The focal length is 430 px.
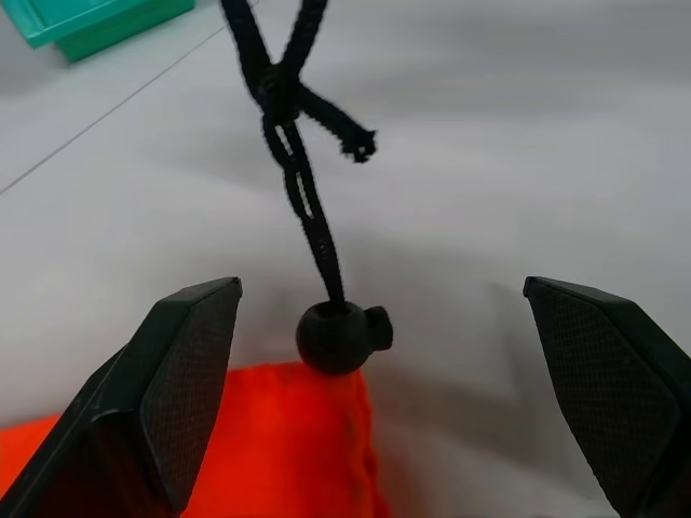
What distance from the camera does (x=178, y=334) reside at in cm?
6.8

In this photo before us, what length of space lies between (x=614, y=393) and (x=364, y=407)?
57 mm

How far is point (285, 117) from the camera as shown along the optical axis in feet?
0.268

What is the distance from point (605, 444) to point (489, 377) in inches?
1.73

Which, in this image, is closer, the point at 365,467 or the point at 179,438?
the point at 179,438

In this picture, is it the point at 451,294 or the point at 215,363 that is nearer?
the point at 215,363

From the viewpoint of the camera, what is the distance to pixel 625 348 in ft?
0.218

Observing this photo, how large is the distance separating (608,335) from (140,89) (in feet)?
0.956

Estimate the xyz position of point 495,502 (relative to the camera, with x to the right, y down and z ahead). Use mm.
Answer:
(34, 55, 97)

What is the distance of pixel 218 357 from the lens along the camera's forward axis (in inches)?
3.40

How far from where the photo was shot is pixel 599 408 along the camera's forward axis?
72 mm

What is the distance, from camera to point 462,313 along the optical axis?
0.126 m

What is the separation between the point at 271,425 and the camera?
102 millimetres

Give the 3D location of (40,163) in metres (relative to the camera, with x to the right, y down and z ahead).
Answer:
(-0.174, -0.056, 0.239)

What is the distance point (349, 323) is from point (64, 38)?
302mm

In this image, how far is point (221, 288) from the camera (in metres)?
0.092
